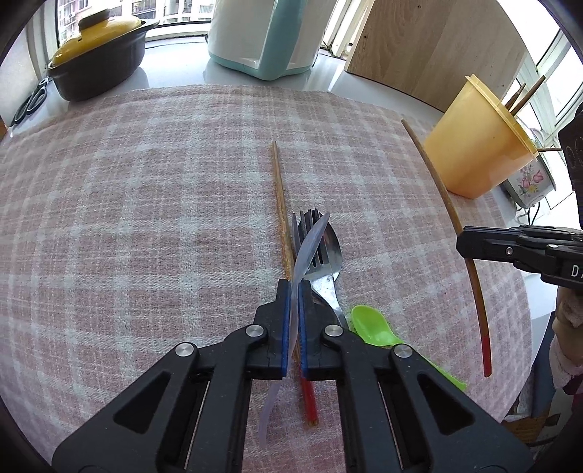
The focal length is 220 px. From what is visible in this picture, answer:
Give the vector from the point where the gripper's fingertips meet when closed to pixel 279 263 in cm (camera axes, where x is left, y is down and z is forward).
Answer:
(0.8, -1.3, 1.7)

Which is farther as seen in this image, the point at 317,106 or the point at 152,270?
the point at 317,106

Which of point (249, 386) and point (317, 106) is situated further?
point (317, 106)

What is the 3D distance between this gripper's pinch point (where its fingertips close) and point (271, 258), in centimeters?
2.7

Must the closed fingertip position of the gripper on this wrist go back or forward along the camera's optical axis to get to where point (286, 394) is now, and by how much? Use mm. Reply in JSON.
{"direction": "back", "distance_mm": 20}

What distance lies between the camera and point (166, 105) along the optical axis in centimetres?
18.3

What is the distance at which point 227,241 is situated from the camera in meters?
0.144

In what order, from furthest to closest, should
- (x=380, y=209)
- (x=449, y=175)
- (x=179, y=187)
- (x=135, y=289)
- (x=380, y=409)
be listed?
(x=449, y=175) → (x=380, y=209) → (x=179, y=187) → (x=135, y=289) → (x=380, y=409)

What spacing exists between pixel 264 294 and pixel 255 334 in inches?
2.45

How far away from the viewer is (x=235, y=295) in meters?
0.131

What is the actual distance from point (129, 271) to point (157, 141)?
11.6 centimetres

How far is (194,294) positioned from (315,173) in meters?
0.137

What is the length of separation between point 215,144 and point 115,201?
0.097 meters

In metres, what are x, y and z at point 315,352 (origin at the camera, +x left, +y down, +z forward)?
(-0.008, 0.042, 0.068)

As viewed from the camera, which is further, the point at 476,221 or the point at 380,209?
the point at 476,221

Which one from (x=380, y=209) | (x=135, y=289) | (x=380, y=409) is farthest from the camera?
(x=380, y=209)

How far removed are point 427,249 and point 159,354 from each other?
0.237 meters

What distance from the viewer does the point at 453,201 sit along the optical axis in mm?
243

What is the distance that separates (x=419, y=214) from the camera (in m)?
0.209

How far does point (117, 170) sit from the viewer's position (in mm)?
140

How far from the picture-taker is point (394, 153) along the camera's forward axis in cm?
24.3

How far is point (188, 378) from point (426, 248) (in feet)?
0.711

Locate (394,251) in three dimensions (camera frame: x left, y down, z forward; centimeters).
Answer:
(-8.7, 1.9, 17.8)

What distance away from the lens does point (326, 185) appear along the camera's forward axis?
0.618 ft

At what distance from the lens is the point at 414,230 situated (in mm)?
196

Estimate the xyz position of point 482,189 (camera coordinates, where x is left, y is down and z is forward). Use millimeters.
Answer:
(-273, -59, 231)

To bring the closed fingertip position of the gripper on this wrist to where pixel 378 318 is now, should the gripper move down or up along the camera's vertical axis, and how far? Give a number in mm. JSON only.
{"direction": "down", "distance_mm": 26}
